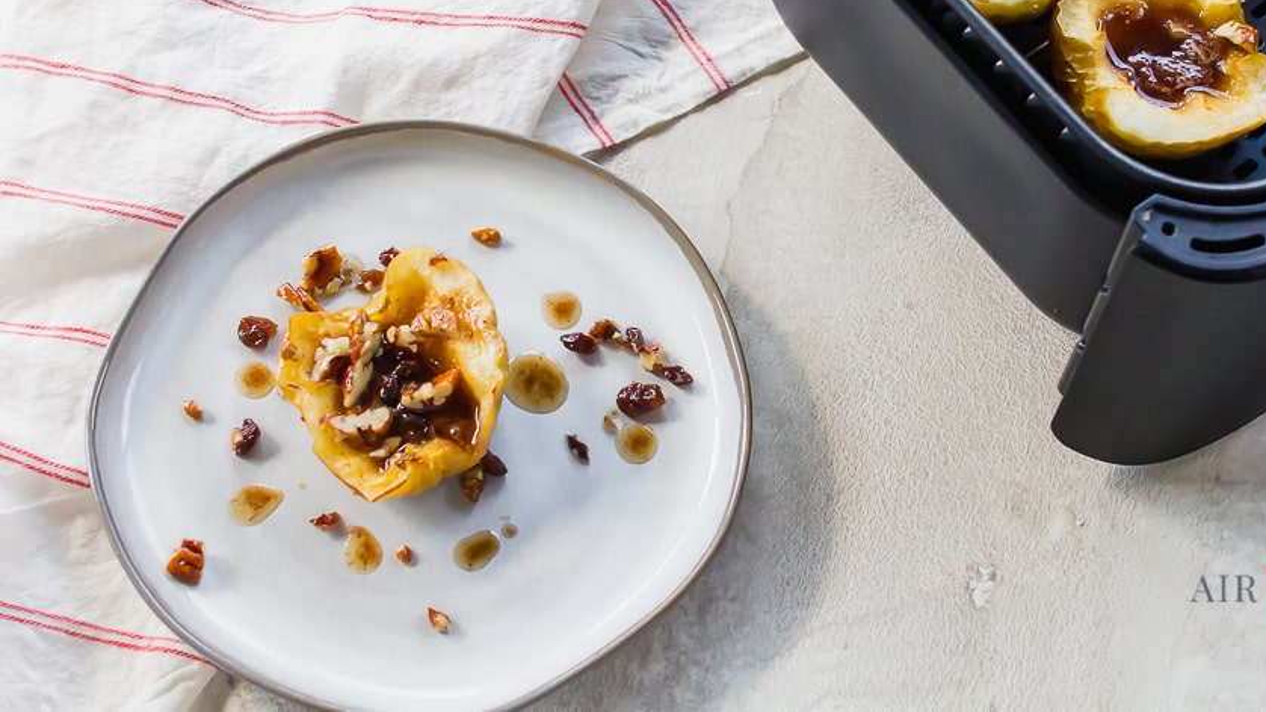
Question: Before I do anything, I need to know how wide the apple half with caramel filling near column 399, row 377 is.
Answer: 71 mm

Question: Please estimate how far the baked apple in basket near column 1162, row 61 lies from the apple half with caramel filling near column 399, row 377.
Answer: 253 mm

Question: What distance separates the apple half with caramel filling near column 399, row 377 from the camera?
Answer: 747 mm

